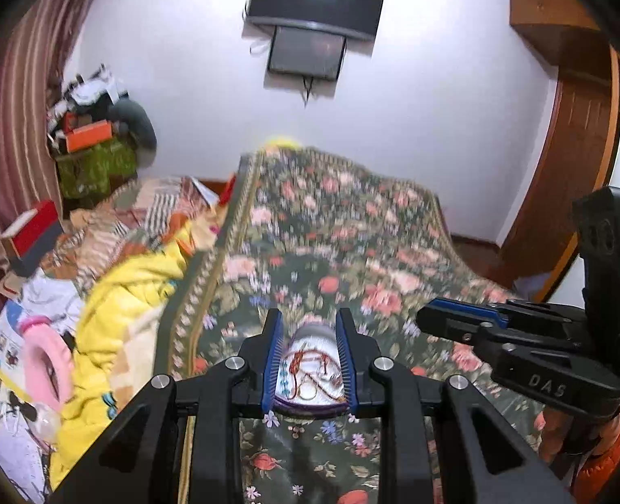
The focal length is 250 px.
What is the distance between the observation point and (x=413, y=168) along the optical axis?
5.040ft

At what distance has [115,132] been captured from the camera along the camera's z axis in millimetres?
941

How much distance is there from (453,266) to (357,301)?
0.483m

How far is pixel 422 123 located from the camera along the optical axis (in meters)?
1.348

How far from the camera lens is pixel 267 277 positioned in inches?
13.42

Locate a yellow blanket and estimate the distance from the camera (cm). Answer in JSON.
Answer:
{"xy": [123, 301], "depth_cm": 30.2}

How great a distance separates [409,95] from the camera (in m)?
1.238

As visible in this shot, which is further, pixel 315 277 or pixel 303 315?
pixel 315 277

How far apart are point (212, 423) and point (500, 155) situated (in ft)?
7.378

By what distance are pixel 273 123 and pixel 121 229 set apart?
41.52 inches

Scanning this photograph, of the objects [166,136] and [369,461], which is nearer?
[369,461]

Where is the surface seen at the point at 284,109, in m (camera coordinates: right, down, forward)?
(-0.150, -0.833, 1.280)

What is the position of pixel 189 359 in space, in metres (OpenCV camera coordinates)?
(-0.131, 0.117, 0.230)

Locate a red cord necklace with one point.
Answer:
(306,357)

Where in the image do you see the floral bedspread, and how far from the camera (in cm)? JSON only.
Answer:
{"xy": [351, 236], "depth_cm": 54.0}

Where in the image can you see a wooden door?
(573, 175)

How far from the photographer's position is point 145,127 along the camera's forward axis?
110.9 cm

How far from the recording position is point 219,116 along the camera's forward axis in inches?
49.73

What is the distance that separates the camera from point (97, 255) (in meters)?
0.492

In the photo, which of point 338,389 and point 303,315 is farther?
point 303,315

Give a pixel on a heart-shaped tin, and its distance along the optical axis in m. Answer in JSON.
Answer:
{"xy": [306, 408], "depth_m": 0.192}

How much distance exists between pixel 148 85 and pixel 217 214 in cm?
126.2
